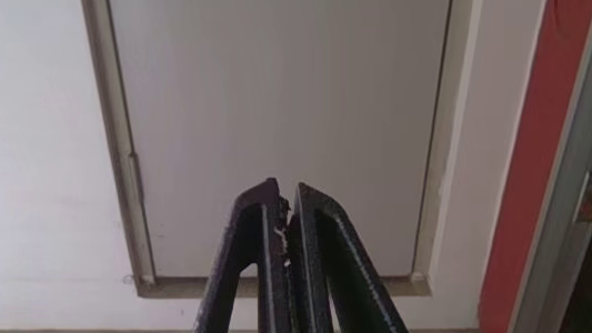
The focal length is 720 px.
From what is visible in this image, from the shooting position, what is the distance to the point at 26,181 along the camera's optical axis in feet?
3.989

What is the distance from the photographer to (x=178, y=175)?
1.267 metres

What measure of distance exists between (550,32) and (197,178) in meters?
0.603

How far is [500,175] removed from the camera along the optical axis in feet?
4.062

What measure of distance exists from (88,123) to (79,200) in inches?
6.39

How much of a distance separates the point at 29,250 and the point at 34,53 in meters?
0.409

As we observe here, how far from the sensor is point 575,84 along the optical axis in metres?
0.962

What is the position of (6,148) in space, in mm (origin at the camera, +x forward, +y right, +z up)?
(1175, -491, 33)

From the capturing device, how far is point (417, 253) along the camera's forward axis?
4.568 ft

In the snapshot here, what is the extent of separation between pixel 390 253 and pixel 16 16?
0.786 meters

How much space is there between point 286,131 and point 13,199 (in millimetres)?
496

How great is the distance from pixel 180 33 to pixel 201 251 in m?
0.449

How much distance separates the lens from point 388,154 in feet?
4.125

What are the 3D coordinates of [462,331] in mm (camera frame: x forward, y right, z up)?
(1457, 328, -331)

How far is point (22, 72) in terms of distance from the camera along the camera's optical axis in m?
1.102

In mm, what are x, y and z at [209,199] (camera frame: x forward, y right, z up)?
(1299, -162, -59)

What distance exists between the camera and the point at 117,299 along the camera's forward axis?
1387mm

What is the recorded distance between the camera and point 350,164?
49.89 inches
